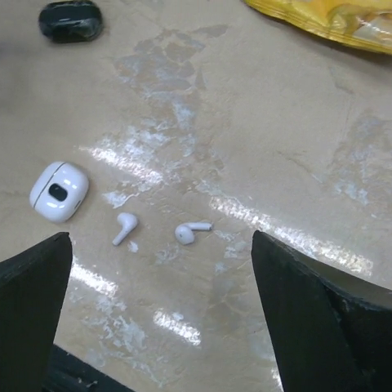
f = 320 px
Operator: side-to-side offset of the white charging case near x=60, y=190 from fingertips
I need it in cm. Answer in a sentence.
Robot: The side-to-side move that centers the gripper on the white charging case near x=60, y=190 is 9.0 centimeters left.
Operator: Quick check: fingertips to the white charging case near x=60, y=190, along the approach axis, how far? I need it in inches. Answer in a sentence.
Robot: The axial distance from the jaws to the white charging case near x=60, y=190 is 4.2 inches.
